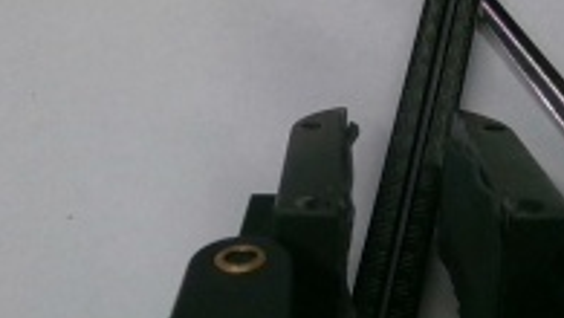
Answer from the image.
How far from the spot at pixel (x=270, y=261) is the black chopsticks at (x=435, y=96)?
Roughly 2.5 inches in a straight line.
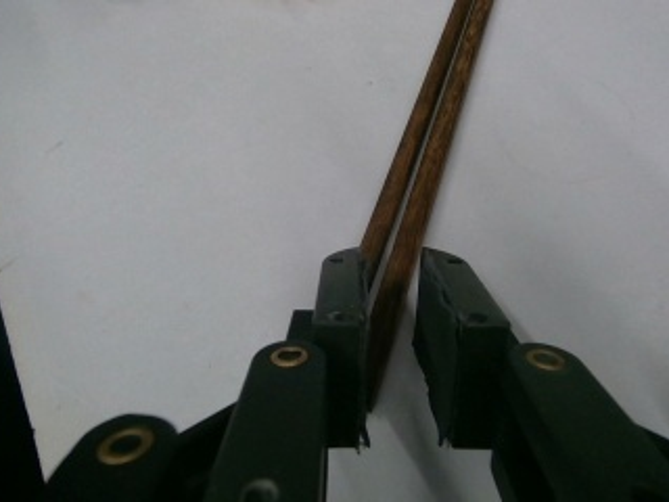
How far from the spot at pixel (x=270, y=385) is the chopsticks at (x=419, y=170)?
Roughly 3.3 inches in a straight line.
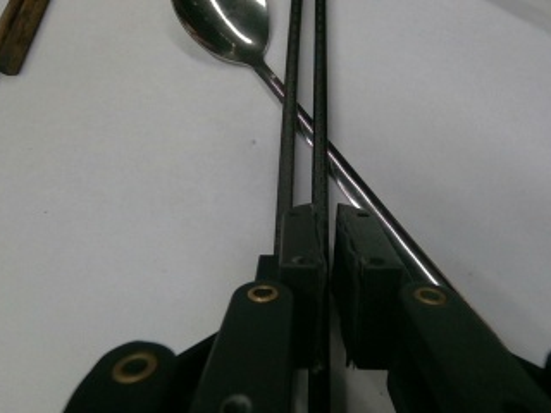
How far from the spot at pixel (x=167, y=215) is the black chopsticks at (x=319, y=105)?
Roughly 2.5 inches in a straight line.
